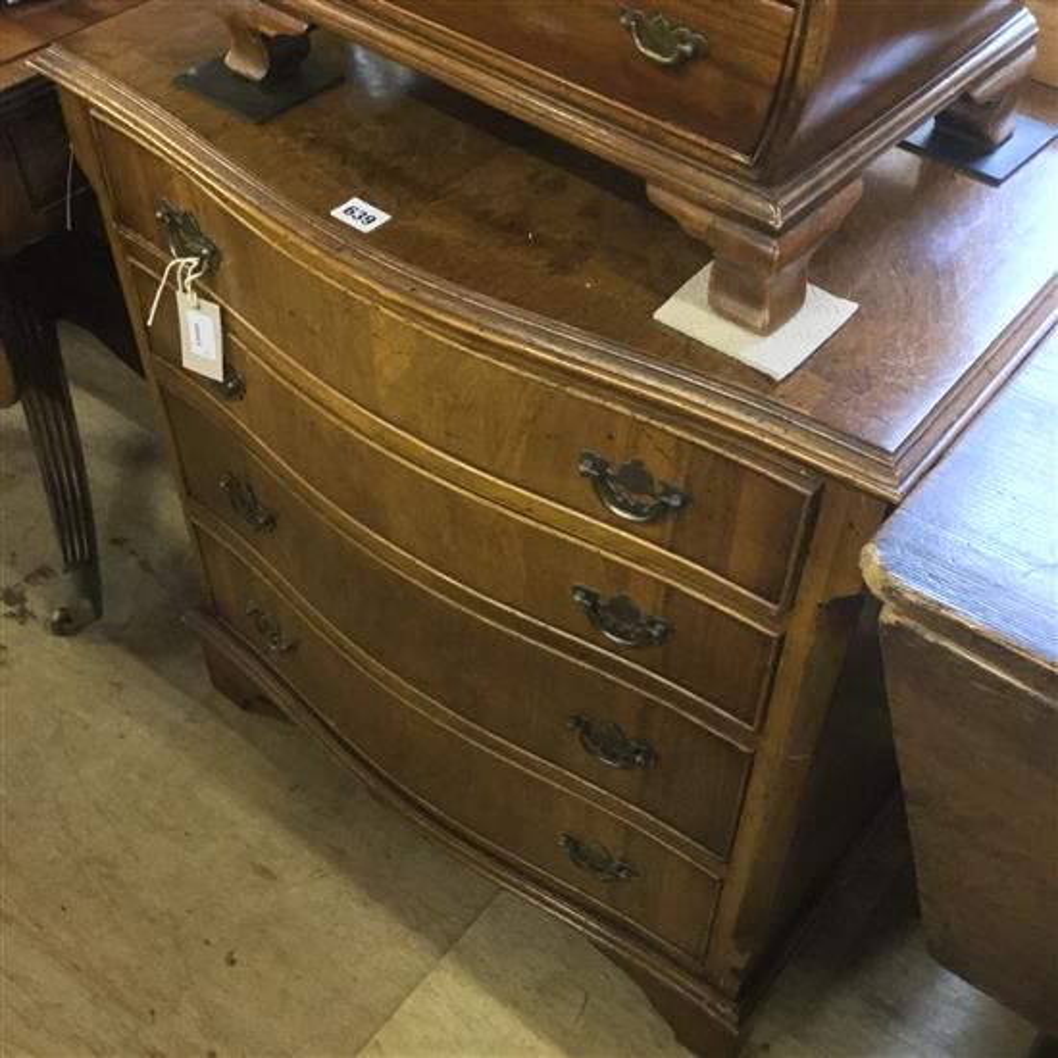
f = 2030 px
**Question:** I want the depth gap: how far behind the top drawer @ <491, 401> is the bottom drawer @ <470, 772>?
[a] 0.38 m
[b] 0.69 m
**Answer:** [a]

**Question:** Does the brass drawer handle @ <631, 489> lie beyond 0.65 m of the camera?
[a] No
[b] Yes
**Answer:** [b]

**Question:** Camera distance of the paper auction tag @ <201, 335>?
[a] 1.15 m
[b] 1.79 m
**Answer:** [b]

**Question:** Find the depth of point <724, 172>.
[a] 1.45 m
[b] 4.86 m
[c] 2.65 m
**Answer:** [a]

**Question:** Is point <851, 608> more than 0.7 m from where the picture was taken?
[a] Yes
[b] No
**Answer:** [a]

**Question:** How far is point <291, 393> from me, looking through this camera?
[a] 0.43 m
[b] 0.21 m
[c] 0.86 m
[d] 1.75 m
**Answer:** [d]

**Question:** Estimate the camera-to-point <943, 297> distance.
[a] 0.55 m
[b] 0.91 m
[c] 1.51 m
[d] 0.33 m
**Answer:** [c]

